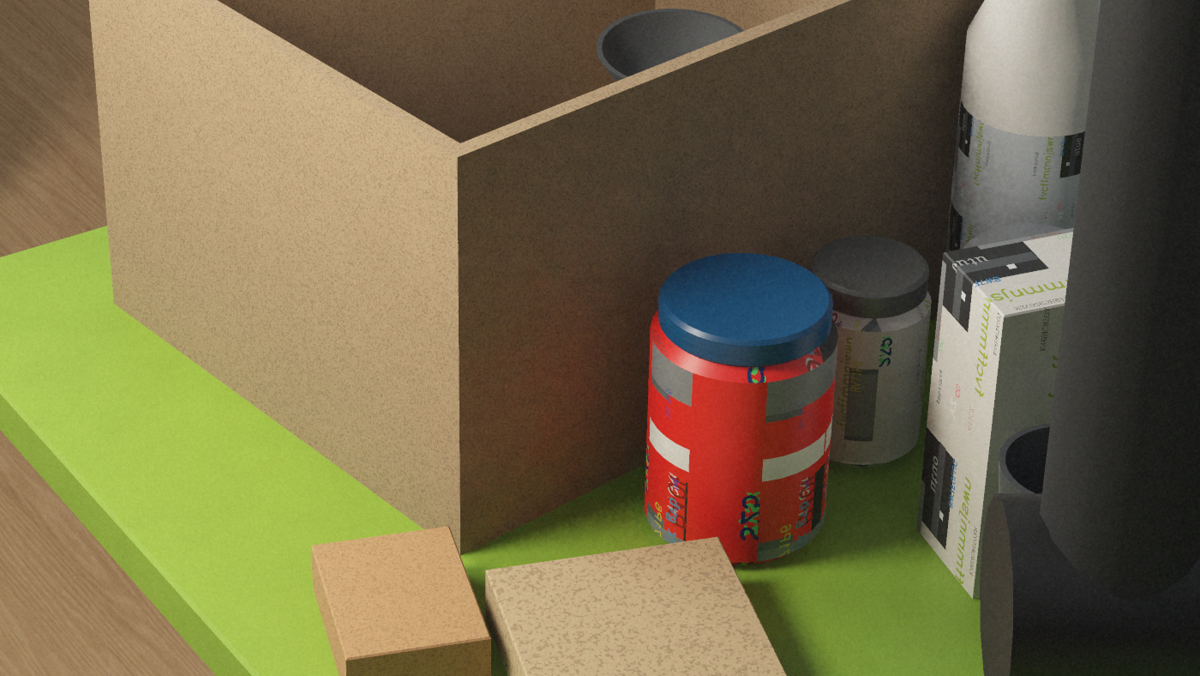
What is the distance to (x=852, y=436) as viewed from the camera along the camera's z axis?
1.471m

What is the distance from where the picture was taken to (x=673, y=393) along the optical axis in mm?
1375

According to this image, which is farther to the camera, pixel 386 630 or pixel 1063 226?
pixel 1063 226

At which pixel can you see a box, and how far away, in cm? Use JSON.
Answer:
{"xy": [400, 606], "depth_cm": 134.1}

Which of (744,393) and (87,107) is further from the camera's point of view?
(87,107)

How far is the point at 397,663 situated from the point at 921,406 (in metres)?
0.325

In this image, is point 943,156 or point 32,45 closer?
point 943,156

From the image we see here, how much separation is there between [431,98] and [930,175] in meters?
0.311

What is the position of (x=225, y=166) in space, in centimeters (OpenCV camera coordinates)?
(-18.6, -8.5, 146.0)

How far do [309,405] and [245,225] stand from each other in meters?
0.096

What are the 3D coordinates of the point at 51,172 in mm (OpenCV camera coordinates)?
(-683, -206, 3648)

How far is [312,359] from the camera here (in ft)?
4.796

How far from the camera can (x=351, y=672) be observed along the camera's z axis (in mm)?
1314

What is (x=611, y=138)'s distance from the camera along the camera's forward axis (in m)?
1.365

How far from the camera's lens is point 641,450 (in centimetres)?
148.1

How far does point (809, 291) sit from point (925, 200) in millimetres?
193

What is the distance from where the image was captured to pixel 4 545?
2.997 meters

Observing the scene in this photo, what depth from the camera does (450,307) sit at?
53.08 inches
